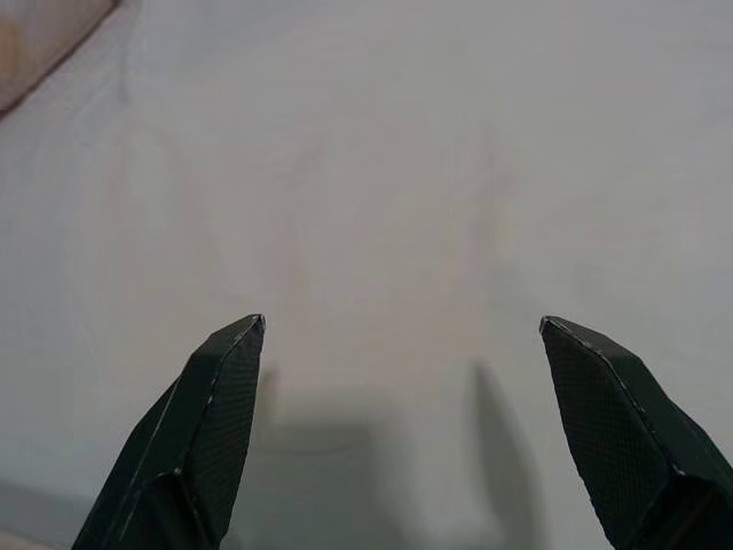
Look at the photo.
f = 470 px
the spot at (175, 457) camera depth (metres):
0.067
farther from viewpoint the spot at (503, 462) vs the spot at (380, 362):
spot at (380, 362)
the spot at (496, 397) depth estimate (metres):
0.145
closer: the spot at (515, 227) or the spot at (434, 510):
spot at (434, 510)
the spot at (339, 425) depth value (metres):
0.145
